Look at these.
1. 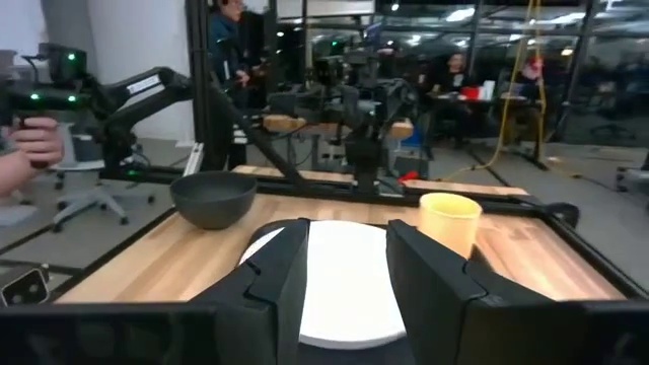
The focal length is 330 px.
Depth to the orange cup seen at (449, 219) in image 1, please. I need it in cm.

roughly 48 cm

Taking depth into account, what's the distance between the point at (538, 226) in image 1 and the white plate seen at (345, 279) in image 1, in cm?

roughly 44 cm

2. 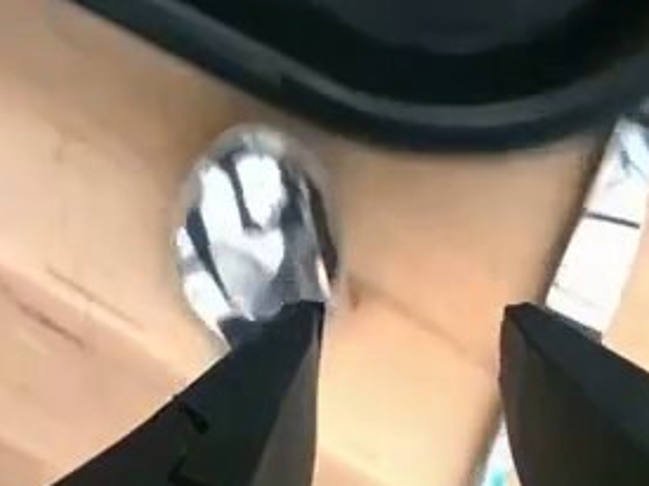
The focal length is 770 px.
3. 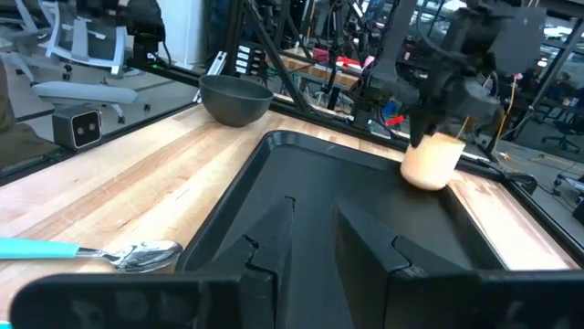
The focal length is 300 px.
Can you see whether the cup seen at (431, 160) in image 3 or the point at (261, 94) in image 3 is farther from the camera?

the point at (261, 94) in image 3

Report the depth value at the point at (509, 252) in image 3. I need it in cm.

roughly 44 cm

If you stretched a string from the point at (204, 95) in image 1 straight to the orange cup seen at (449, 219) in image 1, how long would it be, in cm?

roughly 54 cm

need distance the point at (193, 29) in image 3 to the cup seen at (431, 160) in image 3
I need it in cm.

roughly 361 cm

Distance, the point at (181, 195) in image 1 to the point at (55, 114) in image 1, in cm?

roughly 35 cm

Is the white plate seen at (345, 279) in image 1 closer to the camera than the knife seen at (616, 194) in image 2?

no

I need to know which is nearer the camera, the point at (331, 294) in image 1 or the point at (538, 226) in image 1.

the point at (331, 294) in image 1

